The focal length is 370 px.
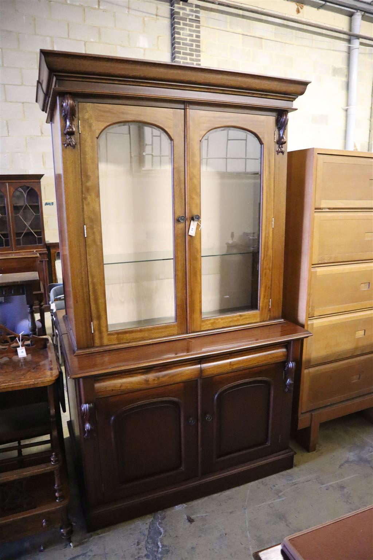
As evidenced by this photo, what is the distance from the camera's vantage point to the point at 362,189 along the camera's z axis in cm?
217

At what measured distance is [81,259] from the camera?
1.61m

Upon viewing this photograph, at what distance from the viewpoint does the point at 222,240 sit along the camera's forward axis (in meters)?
1.93

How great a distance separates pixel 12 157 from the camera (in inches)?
178

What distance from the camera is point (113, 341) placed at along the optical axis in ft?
5.64

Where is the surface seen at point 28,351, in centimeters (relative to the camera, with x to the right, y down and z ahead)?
(-76, 35, 179)

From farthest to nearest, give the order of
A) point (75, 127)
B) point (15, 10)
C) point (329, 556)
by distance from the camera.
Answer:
point (15, 10) > point (75, 127) > point (329, 556)

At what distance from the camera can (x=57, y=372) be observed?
1590 mm

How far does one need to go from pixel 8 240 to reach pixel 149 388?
3980 millimetres

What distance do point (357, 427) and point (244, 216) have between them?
174 centimetres

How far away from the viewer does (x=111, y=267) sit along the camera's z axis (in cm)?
171

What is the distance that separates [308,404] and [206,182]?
146 centimetres

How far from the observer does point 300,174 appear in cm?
205

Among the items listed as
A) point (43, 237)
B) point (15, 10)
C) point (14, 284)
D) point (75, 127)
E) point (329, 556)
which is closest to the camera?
point (329, 556)

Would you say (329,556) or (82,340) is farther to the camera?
(82,340)

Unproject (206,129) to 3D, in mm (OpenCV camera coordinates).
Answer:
(94, -697, 1724)

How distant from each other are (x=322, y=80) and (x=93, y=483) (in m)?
5.71

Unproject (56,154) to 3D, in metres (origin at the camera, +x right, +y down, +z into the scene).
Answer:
(-0.63, -0.61, 1.79)

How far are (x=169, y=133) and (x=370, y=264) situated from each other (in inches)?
58.4

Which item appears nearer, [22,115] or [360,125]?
[22,115]

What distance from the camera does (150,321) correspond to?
182 centimetres

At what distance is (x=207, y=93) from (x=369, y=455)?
89.4 inches
